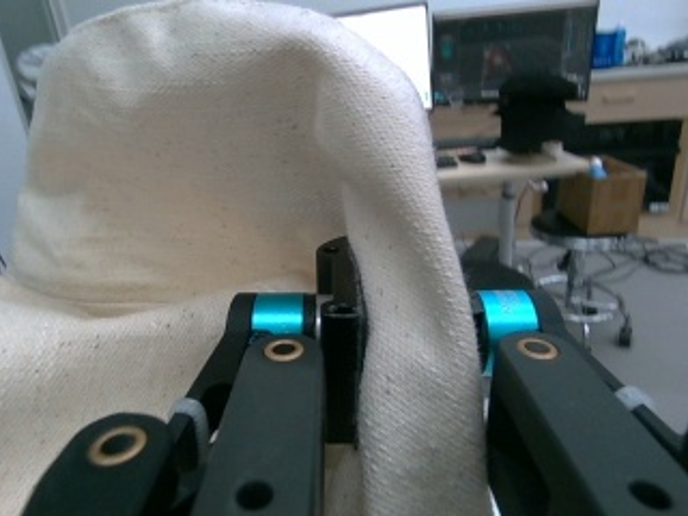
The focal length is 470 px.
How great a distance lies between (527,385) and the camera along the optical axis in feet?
0.216

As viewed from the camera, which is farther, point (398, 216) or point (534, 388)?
point (398, 216)

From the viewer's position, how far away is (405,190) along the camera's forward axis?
85mm

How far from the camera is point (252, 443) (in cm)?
5.5

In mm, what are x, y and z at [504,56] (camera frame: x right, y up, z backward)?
(557, 700, -1636)

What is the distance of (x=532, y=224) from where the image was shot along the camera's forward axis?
61.41 inches

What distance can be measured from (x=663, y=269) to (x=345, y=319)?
7.982 ft

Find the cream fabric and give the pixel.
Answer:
[201,216]

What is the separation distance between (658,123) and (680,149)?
15.9 cm

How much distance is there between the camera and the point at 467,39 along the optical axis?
5.372 feet

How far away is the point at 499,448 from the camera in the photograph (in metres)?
0.074

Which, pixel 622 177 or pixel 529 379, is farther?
pixel 622 177

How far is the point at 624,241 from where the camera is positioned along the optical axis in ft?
4.609

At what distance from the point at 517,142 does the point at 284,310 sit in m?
1.555

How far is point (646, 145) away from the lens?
2233 mm

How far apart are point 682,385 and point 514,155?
862 mm

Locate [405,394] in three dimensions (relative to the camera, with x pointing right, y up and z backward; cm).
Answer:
(1.0, -2.2, -7.7)

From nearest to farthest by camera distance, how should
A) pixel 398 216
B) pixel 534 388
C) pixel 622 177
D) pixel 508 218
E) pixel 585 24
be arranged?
pixel 534 388
pixel 398 216
pixel 622 177
pixel 585 24
pixel 508 218
